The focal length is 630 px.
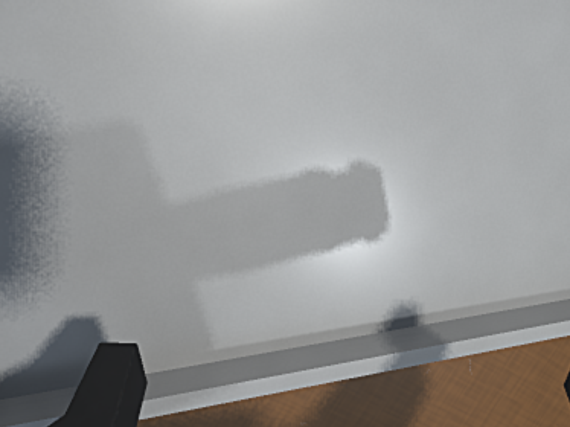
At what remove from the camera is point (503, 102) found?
0.187 m

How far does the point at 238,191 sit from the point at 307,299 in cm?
4.0

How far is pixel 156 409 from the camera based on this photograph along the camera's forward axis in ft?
0.561

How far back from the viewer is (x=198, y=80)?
0.535ft

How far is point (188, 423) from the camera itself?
194 millimetres

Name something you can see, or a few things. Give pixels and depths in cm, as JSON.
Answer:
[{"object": "tray", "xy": [246, 119], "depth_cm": 16.9}]

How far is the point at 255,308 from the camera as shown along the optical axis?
0.608 feet

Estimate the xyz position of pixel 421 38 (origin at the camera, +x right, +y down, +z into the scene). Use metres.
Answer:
(0.039, -0.049, 0.175)

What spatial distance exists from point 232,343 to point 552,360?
11.9 cm

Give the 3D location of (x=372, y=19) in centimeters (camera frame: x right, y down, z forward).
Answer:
(2.4, -5.3, 17.0)

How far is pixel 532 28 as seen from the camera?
0.600ft

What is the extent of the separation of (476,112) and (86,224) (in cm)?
11.6

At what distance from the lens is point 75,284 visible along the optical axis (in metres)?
0.170

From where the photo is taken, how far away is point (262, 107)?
169 millimetres
